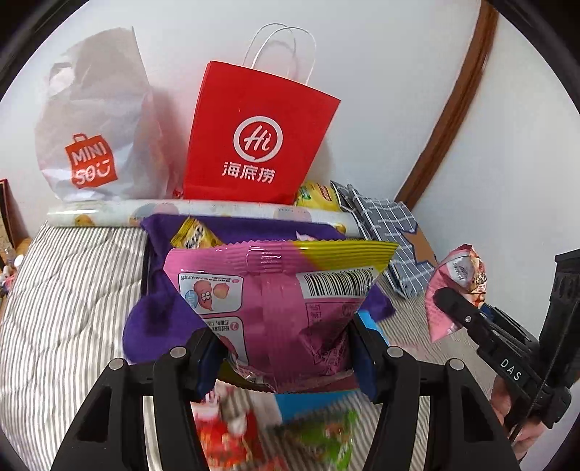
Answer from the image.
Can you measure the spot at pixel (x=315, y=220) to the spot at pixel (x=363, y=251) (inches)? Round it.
14

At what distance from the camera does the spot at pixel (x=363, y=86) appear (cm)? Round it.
40

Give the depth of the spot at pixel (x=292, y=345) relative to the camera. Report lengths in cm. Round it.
7

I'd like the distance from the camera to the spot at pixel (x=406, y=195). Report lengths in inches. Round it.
27

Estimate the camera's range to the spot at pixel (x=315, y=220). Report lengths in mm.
433

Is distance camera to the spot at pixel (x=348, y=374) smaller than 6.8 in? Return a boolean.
True

